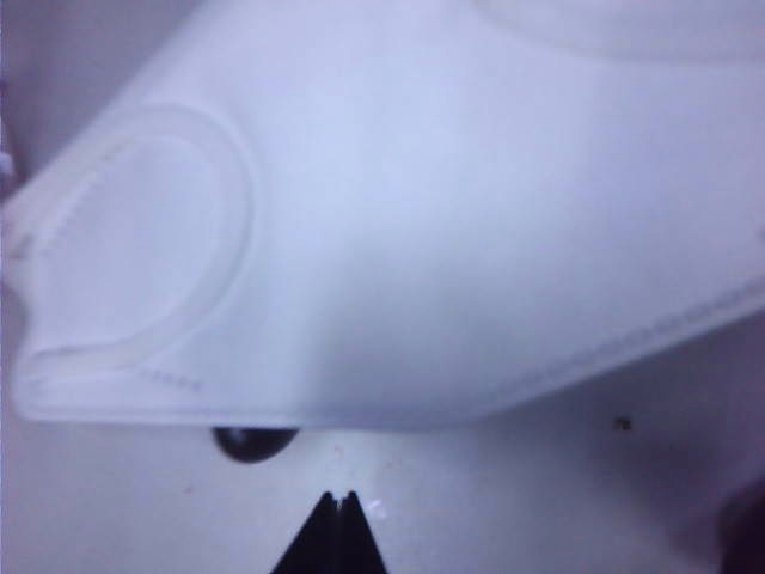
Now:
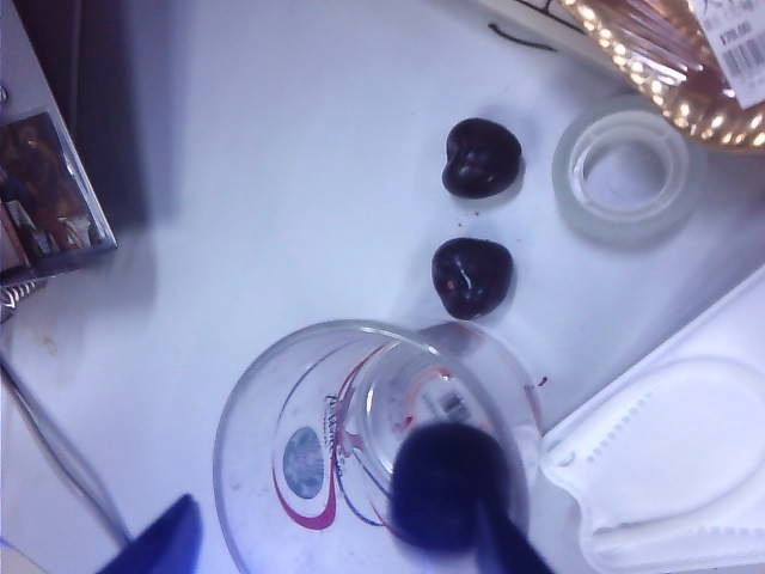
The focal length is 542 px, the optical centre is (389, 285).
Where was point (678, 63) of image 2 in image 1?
out of view
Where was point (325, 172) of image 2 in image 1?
out of view
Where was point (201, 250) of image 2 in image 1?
out of view
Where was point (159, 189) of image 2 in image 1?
out of view
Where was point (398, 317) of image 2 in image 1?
out of view
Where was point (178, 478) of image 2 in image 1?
out of view
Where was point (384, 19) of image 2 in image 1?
out of view
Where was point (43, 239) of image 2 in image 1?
out of view
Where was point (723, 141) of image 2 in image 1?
out of view
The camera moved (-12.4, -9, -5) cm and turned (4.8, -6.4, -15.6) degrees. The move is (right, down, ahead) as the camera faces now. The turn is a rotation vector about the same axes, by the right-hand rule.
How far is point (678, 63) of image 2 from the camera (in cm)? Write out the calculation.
In image 1: out of view, so can't triangulate
Estimated depth ≈ 14.4 cm
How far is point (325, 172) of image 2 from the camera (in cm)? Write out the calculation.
In image 1: out of view, so can't triangulate
Estimated depth ≈ 23.2 cm
